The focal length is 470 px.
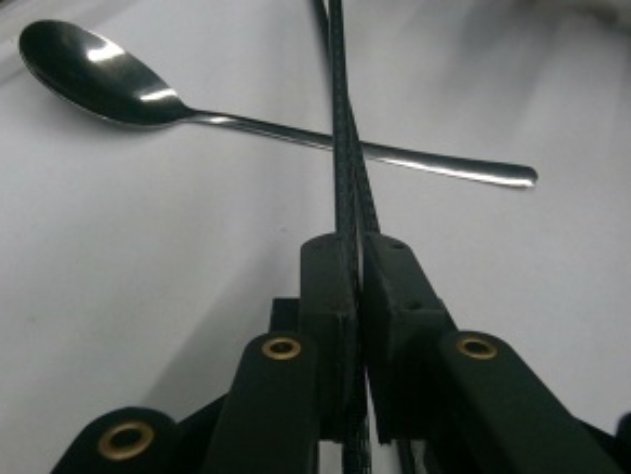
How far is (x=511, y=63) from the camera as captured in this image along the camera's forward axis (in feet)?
0.742

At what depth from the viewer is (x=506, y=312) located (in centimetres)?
15.1

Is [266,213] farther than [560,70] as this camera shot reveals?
No

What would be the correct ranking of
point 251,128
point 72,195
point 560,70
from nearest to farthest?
point 72,195
point 251,128
point 560,70

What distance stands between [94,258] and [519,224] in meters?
0.144

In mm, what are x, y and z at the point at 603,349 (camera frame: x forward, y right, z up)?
(151, 93, -36)

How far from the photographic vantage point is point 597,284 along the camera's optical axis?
165 mm

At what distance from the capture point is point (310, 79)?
0.190 metres

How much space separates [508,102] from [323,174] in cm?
10.2

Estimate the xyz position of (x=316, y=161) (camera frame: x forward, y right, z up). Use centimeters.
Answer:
(16.7, 0.0, 2.7)

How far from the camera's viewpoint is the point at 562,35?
25.0 cm

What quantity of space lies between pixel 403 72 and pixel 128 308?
0.150 meters

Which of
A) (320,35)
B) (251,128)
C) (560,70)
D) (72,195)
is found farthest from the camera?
(560,70)

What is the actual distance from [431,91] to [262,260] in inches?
4.44

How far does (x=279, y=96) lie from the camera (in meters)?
0.181

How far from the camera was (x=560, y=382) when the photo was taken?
14.2 centimetres

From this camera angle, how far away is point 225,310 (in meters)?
0.131

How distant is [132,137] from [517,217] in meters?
0.139

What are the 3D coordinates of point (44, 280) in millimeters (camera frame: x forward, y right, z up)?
(124, -73, -12)

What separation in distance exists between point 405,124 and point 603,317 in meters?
0.099

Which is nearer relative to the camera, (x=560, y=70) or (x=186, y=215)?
(x=186, y=215)

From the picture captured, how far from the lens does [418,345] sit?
0.229 feet

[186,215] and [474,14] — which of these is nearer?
[186,215]
